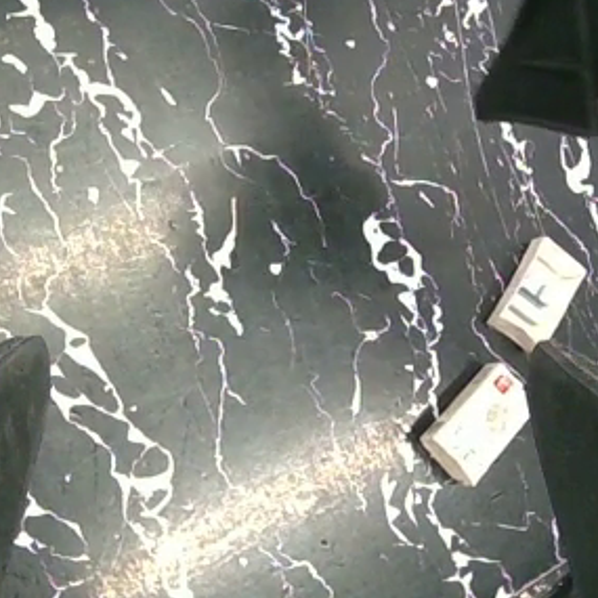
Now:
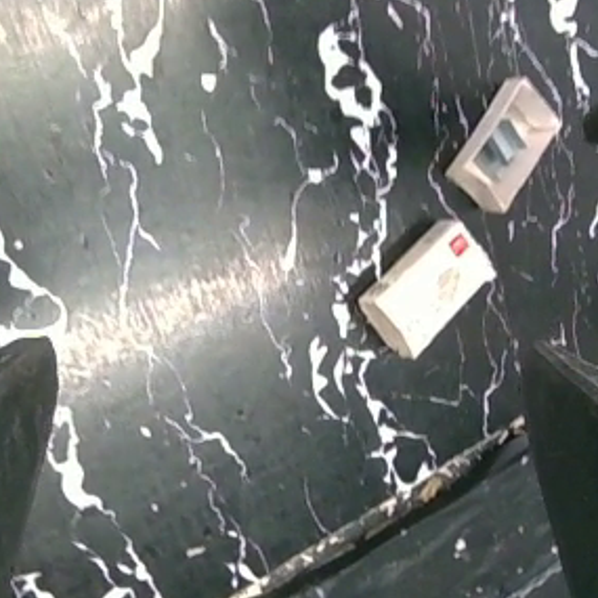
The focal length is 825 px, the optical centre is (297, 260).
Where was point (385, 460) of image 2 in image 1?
[462, 584]
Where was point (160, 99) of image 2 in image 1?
[238, 285]
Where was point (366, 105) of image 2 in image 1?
[409, 273]
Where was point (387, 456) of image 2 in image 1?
[463, 580]
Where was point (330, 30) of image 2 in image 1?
[372, 217]
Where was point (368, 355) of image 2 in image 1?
[435, 487]
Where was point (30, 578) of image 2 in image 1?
out of view
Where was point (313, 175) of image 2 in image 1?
[369, 334]
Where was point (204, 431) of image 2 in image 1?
[293, 559]
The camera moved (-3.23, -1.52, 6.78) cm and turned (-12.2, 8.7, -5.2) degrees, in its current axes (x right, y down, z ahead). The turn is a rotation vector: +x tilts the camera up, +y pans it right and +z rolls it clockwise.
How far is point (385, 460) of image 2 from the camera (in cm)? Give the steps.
Match in image 1: (462, 584)
Lens distortion: small
Without the rotation = (462, 584) rotated by (12.2, -8.7, 5.2) degrees = (309, 398)
Disparity in x = 309 - 385 = -76 px
Pixels from centre = 309 - 297 = 12 px
Depth = (focal length * move right - pixels from centre * move ahead) / disparity = (825 * (-3.23) - 12 * 6.78) / (-76) = (-2664.75 - 81.36) / (-76) = -2746.11 / (-76) = 36.1 cm
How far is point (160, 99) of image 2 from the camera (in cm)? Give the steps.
Match in image 1: (238, 285)
Lens distortion: small
Without the rotation = (238, 285) rotated by (12.2, -8.7, 5.2) degrees = (113, 94)
Disparity in x = 113 - 160 = -47 px
Pixels from centre = 113 - 297 = -184 px
Depth = (focal length * move right - pixels from centre * move ahead) / disparity = (825 * (-3.23) - (-184) * 6.78) / (-47) = (-2664.75 - (-1247.52)) / (-47) = -1417.23 / (-47) = 30.2 cm
